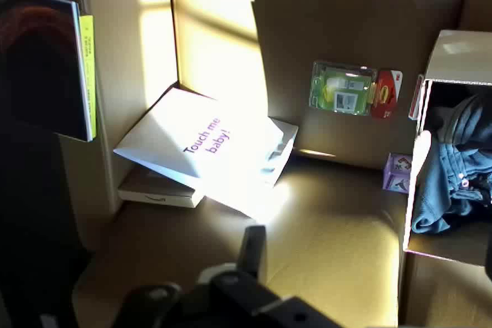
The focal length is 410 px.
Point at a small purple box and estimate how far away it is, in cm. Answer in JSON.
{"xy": [397, 172], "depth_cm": 87.4}
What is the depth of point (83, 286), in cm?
76.0
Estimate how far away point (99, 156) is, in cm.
77.2
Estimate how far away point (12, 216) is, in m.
1.926
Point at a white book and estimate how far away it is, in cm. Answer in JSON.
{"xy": [183, 130], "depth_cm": 83.8}
